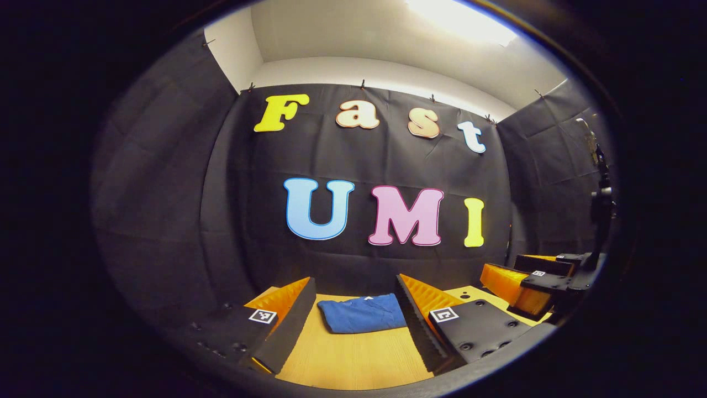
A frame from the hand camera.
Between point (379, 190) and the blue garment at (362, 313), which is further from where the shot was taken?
point (379, 190)

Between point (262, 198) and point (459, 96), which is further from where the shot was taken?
point (459, 96)

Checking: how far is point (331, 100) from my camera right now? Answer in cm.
88.5 centimetres

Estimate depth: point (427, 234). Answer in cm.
79.1 centimetres

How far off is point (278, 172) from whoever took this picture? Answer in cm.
81.0 centimetres

